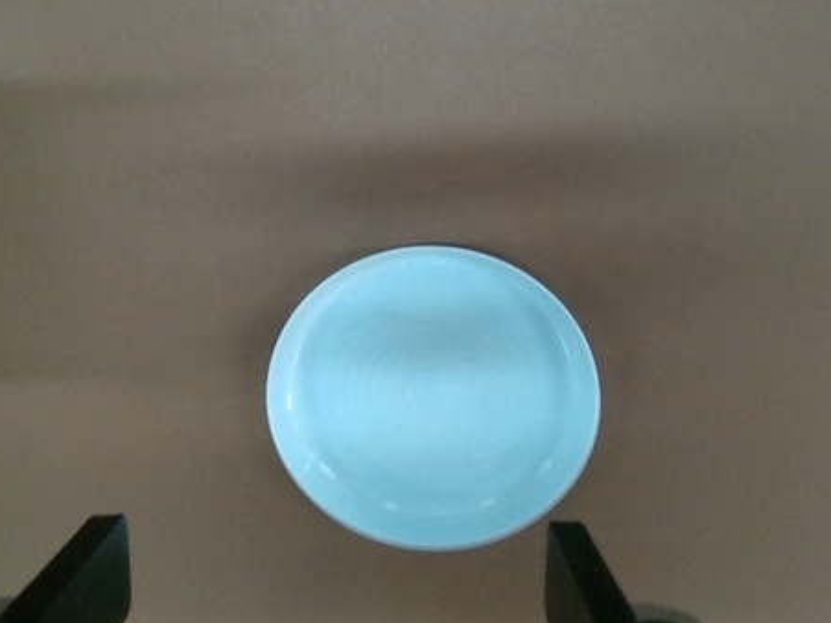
Input: remaining fingertip advance to the plate @ (433, 382) (centimetres)?
Output: 24.3
Input: Does the end effector have to travel left to line up with the plate @ (433, 382)? Reply YES or NO.
Output: NO
